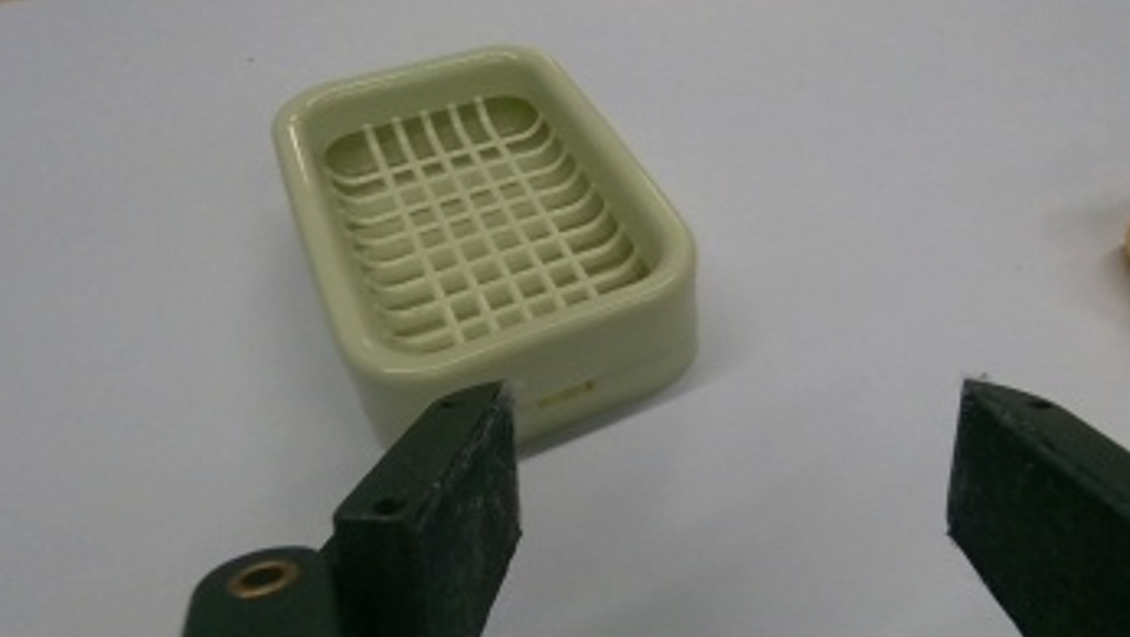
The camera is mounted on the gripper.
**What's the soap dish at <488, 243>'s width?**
About 8.3 cm

